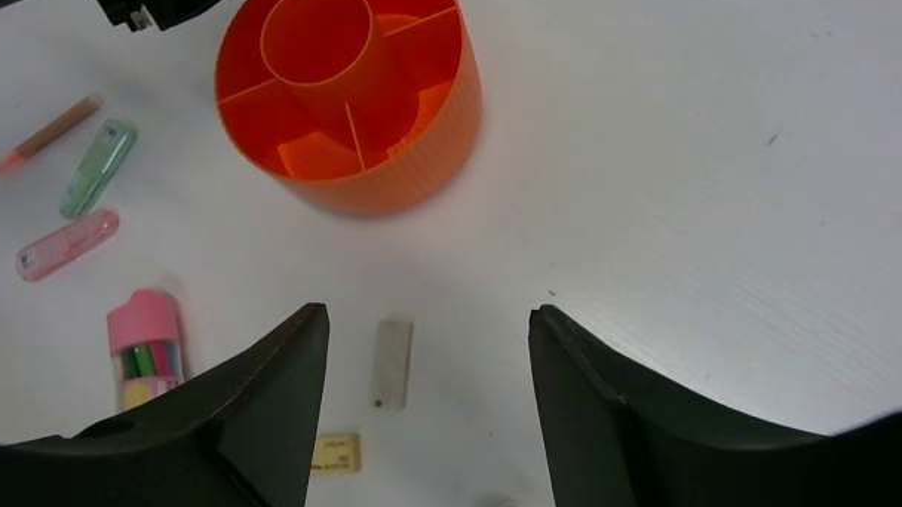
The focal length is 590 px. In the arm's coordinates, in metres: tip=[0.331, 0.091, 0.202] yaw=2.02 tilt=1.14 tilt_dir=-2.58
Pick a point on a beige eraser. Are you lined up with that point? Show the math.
Beige eraser: at (393, 363)
Where the gripper would land if it went straight down: (514, 363)
Gap right in the image ≈ -0.073 m
Gap up in the image ≈ 0.001 m
Image right, in the arm's axes = (cos(yaw), sin(yaw)) = (cos(2.02), sin(2.02)) = (-0.434, 0.901)
Image up, in the arm's axes = (-sin(yaw), cos(yaw)) = (-0.901, -0.434)
Move = gap right · image right + gap up · image up = -0.073 · (-0.434, 0.901) + 0.001 · (-0.901, -0.434) = (0.031, -0.066) m
New position = tip + move = (0.331, 0.091) + (0.031, -0.066) = (0.362, 0.025) m
Distance to move = √(0.031² + (-0.066)²) = 0.073 m
Lined up (within 0.02 m)? 0.073 ≥ 0.02, so no
